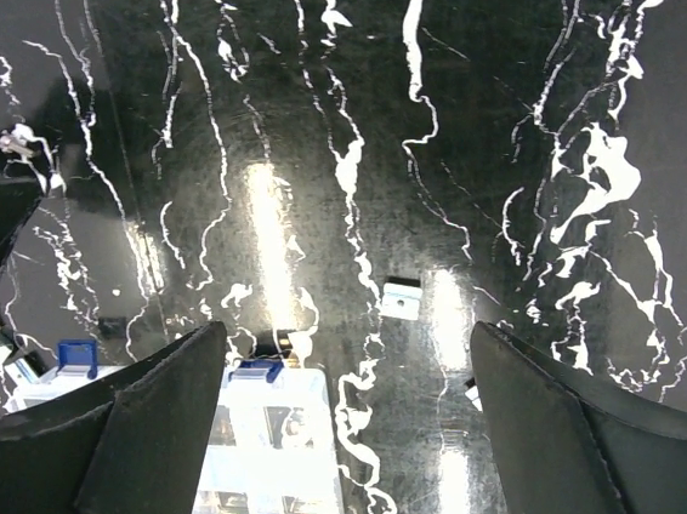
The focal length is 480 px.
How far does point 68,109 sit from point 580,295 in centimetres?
29.5

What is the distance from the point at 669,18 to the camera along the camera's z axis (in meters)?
0.20

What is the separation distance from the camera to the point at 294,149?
24.9 centimetres

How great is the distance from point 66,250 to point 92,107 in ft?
0.30

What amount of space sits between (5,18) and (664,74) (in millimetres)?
326

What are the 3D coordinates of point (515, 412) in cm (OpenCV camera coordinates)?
(4.0, 3.6, 10.8)

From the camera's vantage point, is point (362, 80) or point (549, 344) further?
point (549, 344)

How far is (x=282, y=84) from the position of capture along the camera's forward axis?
239mm

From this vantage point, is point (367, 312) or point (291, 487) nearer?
point (367, 312)

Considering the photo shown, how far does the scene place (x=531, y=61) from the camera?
215 mm

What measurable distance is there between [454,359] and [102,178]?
22.7 cm

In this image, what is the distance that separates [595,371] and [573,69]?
0.520 ft

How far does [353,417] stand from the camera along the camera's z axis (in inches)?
11.71

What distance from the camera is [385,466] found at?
1.004ft

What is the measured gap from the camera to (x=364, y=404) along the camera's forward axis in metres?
0.29

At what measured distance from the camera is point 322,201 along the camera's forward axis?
0.836ft

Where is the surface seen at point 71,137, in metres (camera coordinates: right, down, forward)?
(-0.153, -0.067, 0.270)

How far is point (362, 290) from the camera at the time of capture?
0.877 ft

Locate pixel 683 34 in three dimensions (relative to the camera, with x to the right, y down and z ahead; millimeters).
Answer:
(145, -95, 201)

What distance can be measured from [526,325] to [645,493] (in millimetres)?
205

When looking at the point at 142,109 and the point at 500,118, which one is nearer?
the point at 500,118

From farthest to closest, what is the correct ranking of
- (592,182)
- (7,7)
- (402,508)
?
1. (402,508)
2. (7,7)
3. (592,182)

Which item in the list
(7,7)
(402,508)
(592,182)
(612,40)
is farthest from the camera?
(402,508)
